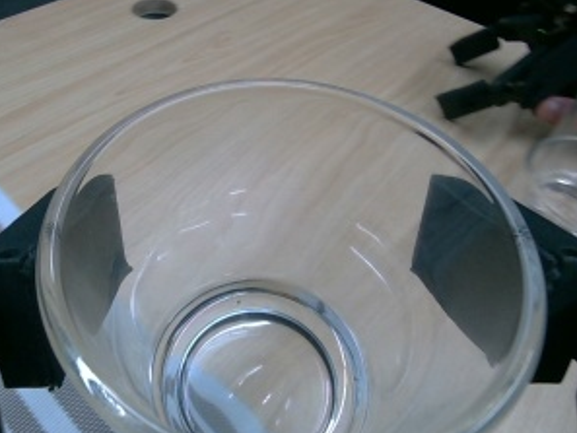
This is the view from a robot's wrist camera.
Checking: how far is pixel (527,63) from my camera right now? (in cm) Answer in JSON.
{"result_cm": 33.2}
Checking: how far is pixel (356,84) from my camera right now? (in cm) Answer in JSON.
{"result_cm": 40.0}
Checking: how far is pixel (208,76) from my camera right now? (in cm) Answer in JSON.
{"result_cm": 38.3}
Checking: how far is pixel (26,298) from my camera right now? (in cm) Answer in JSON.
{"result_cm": 6.9}
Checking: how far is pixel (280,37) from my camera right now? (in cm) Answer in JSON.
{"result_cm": 43.7}
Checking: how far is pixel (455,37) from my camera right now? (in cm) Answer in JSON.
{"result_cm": 47.7}
